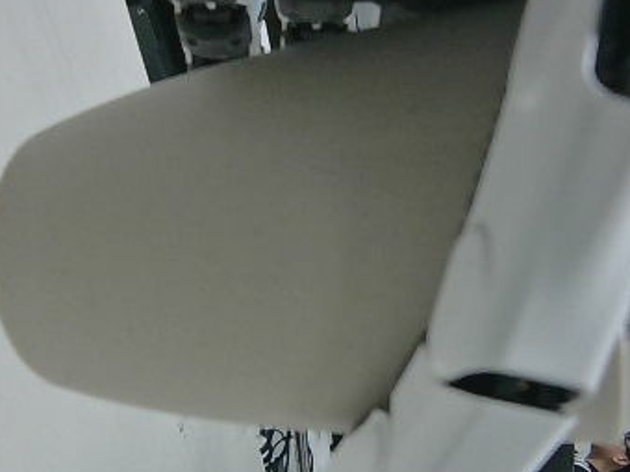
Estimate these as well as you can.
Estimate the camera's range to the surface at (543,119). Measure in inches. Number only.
2.9
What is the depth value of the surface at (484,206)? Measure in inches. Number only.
3.2
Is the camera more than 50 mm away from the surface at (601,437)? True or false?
True.
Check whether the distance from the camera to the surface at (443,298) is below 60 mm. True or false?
False.
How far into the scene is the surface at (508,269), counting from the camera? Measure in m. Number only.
0.080
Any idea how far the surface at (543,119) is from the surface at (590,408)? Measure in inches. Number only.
1.8
